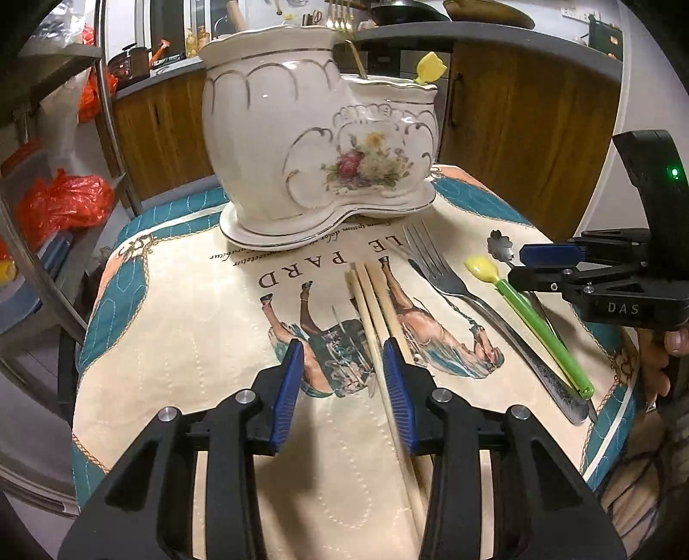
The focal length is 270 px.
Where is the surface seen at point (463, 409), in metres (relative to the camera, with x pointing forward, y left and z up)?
(0.066, -0.036, -0.037)

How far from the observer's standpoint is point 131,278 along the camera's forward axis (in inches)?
6.65

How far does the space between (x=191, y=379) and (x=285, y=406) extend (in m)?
0.073

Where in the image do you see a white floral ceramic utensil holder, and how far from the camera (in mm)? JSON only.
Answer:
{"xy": [310, 146], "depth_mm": 129}

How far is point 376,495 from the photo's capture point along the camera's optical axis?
0.083 meters

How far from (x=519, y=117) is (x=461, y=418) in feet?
1.897

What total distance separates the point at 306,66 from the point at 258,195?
3.16 inches

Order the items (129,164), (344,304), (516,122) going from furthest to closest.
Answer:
1. (129,164)
2. (516,122)
3. (344,304)

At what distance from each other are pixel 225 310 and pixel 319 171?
4.02 inches

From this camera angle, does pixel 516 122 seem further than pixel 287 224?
Yes

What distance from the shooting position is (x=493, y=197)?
263mm

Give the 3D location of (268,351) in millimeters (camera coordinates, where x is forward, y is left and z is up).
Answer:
(136, 39, -37)

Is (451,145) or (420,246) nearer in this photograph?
(420,246)

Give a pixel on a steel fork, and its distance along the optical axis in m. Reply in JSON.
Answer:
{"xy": [456, 293], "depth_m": 0.165}

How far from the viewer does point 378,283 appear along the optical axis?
170 millimetres

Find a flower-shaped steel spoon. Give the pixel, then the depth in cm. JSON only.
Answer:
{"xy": [499, 247], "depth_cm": 19.9}

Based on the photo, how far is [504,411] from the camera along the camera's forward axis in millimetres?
107

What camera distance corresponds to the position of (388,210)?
193mm

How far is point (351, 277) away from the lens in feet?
0.571

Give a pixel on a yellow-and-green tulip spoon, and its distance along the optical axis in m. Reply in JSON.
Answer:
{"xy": [529, 314], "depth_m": 0.144}

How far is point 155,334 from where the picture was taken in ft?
0.449
